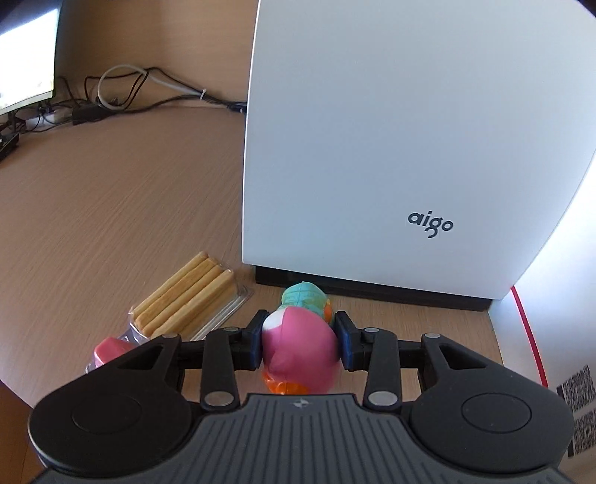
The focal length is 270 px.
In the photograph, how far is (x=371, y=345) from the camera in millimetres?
94

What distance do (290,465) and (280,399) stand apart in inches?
0.77

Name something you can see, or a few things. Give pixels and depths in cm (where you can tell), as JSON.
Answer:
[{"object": "desk", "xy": [112, 205]}, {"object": "breadsticks", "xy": [186, 294]}, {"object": "pink toy", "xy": [298, 348], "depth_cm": 10.1}]

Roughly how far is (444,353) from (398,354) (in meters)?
0.02

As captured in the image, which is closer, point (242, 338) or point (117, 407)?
point (117, 407)

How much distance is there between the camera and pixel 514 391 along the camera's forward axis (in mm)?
47

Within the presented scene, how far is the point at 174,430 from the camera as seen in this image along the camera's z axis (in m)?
0.04

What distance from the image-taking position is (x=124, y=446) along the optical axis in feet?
0.12

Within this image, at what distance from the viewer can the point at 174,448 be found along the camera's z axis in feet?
0.13

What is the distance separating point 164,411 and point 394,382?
5.6 cm

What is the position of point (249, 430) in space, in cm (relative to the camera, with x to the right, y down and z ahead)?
(-1.0, 3.5, 4.7)

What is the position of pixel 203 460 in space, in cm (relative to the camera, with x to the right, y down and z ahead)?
(-1.7, 3.7, 3.7)

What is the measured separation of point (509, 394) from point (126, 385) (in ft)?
0.32

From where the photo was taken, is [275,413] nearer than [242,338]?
Yes

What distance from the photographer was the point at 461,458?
34 millimetres

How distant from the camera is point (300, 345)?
0.334ft

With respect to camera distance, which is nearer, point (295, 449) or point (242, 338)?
point (295, 449)

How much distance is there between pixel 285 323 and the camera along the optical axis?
4.21 inches
